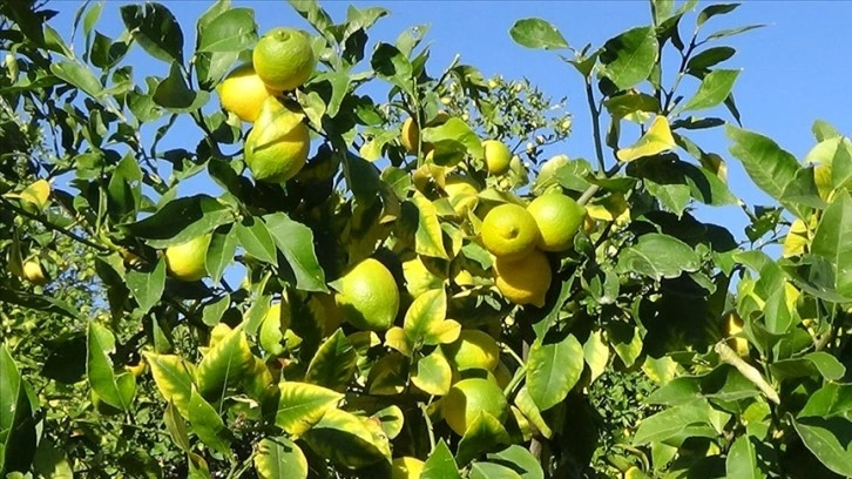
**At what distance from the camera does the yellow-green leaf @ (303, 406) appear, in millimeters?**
1511 mm

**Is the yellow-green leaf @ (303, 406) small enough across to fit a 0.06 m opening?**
Yes

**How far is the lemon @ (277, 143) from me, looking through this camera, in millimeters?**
1619 mm

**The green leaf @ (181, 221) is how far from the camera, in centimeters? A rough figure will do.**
165 cm

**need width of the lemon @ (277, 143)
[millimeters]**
64 mm

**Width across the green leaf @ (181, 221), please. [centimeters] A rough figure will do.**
4 cm

